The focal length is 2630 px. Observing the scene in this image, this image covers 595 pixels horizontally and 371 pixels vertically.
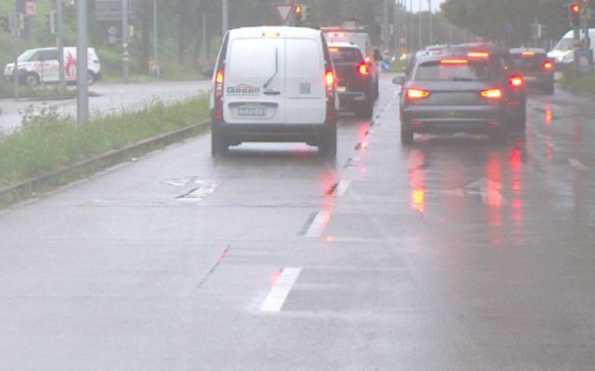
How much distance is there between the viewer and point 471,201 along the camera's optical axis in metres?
41.1

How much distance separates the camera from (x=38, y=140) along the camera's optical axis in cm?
2772

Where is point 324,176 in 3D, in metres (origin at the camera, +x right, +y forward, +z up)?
(0.36, 35.81, 0.13)

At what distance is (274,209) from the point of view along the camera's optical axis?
3572cm

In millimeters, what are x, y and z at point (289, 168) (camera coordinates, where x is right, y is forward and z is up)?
(-106, 35749, 231)

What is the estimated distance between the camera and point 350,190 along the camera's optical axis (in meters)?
35.7

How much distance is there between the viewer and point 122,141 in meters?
33.2

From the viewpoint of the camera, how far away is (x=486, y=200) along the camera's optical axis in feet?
135

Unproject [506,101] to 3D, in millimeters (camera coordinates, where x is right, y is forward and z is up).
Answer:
(3239, 40997, 1297)

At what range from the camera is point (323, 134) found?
117ft

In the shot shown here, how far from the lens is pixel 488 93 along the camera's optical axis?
41073 millimetres

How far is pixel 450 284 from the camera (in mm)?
17556

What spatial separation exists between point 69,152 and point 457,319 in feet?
44.0
